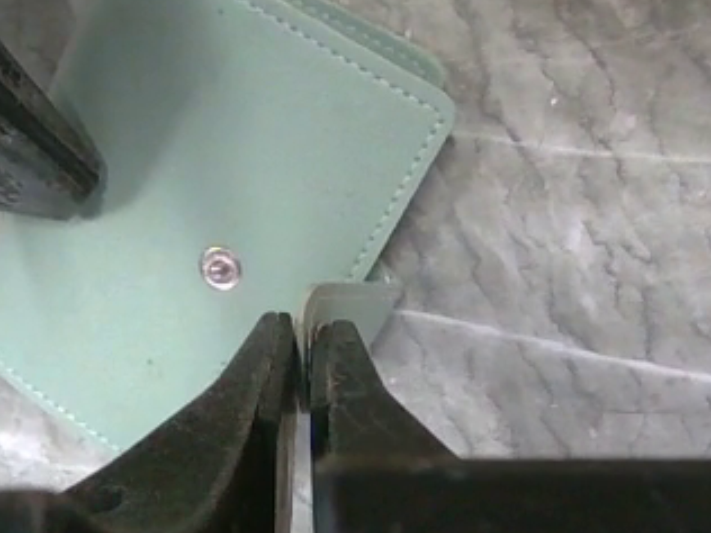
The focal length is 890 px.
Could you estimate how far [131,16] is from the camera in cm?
17.7

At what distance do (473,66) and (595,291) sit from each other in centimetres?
5.0

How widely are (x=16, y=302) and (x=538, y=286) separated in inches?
4.51

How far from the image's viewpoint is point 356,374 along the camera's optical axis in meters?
0.119

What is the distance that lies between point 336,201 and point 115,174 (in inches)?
1.89

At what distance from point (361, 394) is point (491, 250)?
7.6cm

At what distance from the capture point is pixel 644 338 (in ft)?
0.576

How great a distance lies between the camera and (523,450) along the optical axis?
0.619 ft

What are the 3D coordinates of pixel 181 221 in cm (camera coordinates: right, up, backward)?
(-3.6, 0.9, -18.4)

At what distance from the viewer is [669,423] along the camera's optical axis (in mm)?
179

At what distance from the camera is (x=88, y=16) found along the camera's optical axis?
18.1 centimetres

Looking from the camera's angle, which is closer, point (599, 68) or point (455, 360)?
point (599, 68)

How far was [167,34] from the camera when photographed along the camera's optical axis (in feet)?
0.574

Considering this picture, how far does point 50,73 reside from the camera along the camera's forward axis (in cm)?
19.5

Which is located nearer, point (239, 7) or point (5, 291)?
point (239, 7)

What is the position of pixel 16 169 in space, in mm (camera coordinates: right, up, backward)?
(-60, 17, -156)

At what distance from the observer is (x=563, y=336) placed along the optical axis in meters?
0.180

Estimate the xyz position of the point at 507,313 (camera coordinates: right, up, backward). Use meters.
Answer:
(0.031, -0.010, -0.182)

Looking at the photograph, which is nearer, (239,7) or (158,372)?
(239,7)

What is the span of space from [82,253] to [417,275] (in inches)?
2.85
